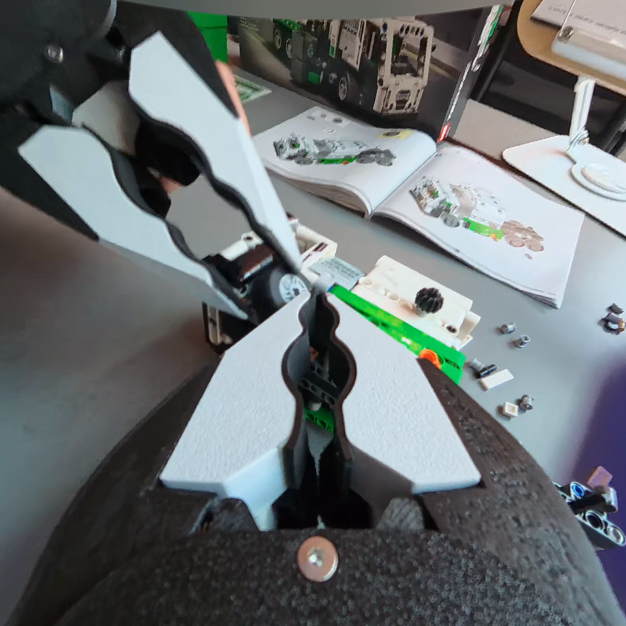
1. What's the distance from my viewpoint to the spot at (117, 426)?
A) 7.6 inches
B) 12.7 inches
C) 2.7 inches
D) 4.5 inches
A) 7.6 inches
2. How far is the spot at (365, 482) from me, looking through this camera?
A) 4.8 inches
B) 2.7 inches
B) 2.7 inches
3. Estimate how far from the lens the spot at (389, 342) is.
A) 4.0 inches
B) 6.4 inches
A) 4.0 inches
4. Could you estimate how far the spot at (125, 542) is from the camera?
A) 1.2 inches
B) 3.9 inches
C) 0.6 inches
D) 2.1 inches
D) 2.1 inches
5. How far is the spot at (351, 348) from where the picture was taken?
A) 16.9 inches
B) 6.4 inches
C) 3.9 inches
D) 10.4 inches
C) 3.9 inches
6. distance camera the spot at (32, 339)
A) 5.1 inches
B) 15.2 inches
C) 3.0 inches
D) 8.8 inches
D) 8.8 inches
